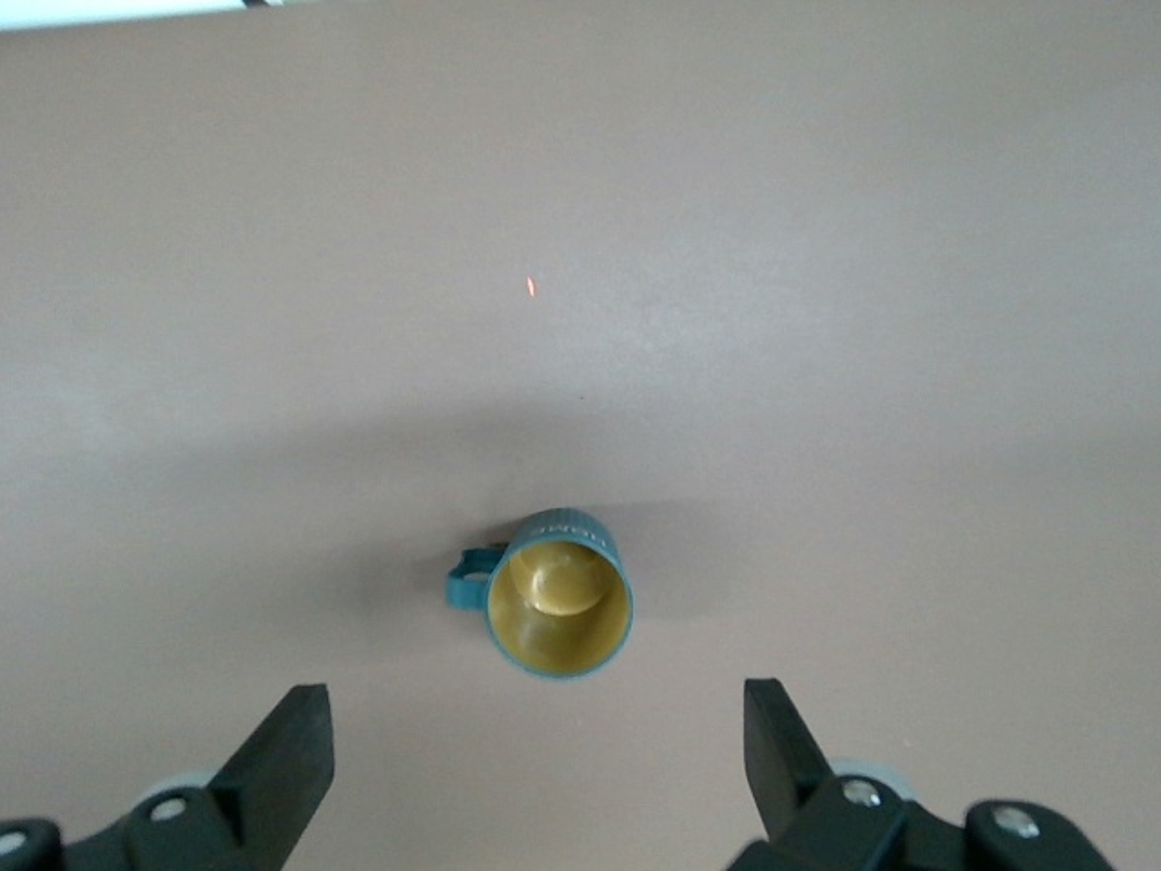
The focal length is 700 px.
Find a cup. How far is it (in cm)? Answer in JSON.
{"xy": [554, 594], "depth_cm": 46.8}
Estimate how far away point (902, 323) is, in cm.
47.3
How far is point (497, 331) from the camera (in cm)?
46.8
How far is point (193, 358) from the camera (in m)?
0.465
